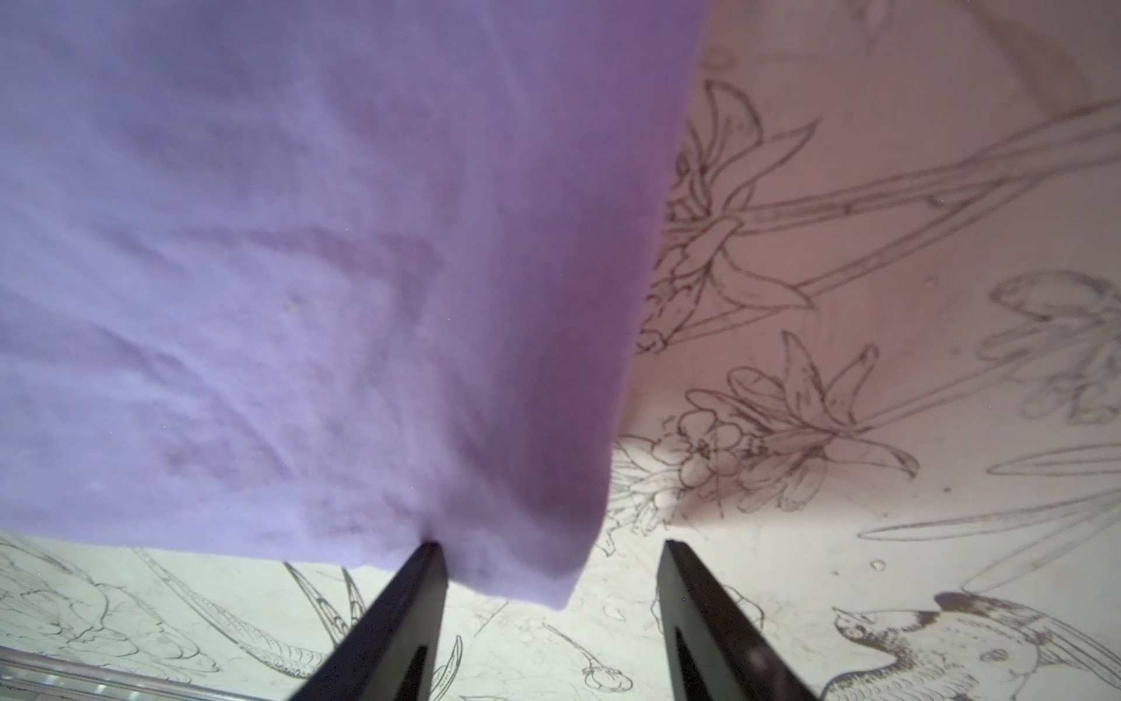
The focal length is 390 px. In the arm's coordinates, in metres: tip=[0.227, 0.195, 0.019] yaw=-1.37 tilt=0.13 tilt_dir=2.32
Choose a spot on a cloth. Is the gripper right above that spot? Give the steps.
Cloth: pixel (333, 208)
Spot straight below the gripper: (557, 533)
Error right in the picture ≈ -0.032 m
Error up in the picture ≈ 0.079 m
Picture right, in the arm's axes = (cos(yaw), sin(yaw)) = (cos(-1.37), sin(-1.37)) = (0.199, -0.980)
Picture up, in the arm's axes = (-sin(yaw), cos(yaw)) = (0.980, 0.199)
Move = error right · picture right + error up · picture up = -0.032 · (0.199, -0.980) + 0.079 · (0.980, 0.199) = (0.071, 0.047) m
Goal = tip + move = (0.227, 0.195) + (0.071, 0.047) = (0.298, 0.242) m
Distance to move = √(0.071² + 0.047²) = 0.085 m
Lined up (within 0.02 m)? 0.085 ≥ 0.02, so no
